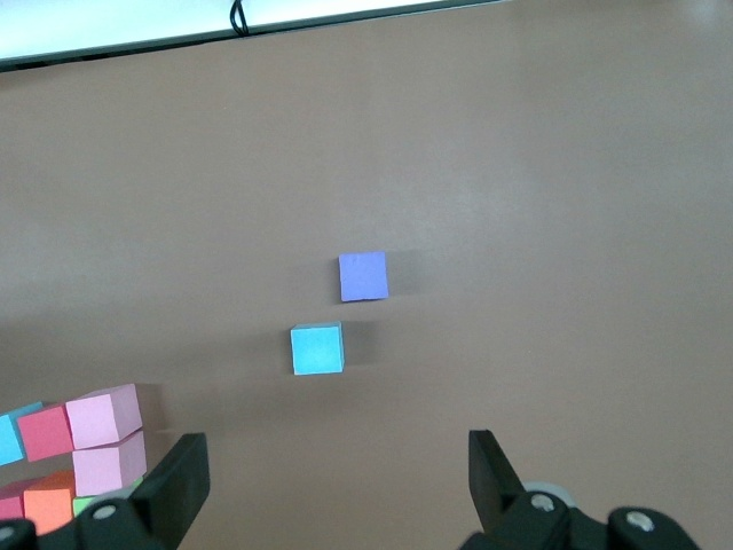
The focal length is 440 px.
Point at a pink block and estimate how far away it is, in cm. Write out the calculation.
Position in the image: (105, 415)
Endpoints: (99, 391), (110, 443)
Apparent span = √((110 − 99)² + (443 − 391)²) = 53 px
Physical span ≈ 6.8 cm
Depth = focal length × physical span ÷ apparent span = 440 × 6.8 ÷ 53 = 56.5 cm
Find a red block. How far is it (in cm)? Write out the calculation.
Position in the image: (44, 429)
Endpoints: (23, 438), (69, 426)
Apparent span = √((69 − 23)² + (438 − 426)²) = 48 px
Physical span ≈ 6.0 cm
Depth = focal length × physical span ÷ apparent span = 440 × 6.0 ÷ 48 = 55.0 cm
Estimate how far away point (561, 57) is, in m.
0.61
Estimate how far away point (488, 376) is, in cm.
61.9
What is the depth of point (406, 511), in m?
0.62
